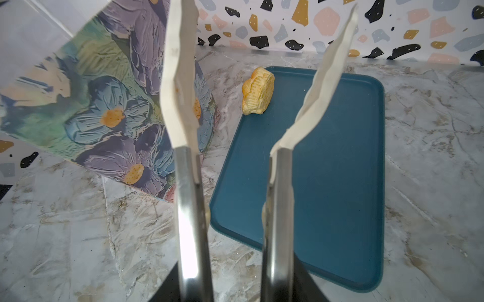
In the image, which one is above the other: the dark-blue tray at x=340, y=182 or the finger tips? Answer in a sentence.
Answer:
The dark-blue tray at x=340, y=182 appears above the finger tips in the image.
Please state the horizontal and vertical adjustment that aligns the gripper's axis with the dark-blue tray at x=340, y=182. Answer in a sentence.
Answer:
The gripper should go 180 millimeters right and 92 millimeters down.
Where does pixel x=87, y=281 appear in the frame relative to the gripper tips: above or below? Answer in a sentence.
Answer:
Pixel x=87, y=281 appears below the gripper tips in the frame.
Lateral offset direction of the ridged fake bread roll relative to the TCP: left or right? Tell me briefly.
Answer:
Going by the photo, right.
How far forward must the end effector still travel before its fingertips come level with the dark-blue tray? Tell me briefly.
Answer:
About 173 millimeters.
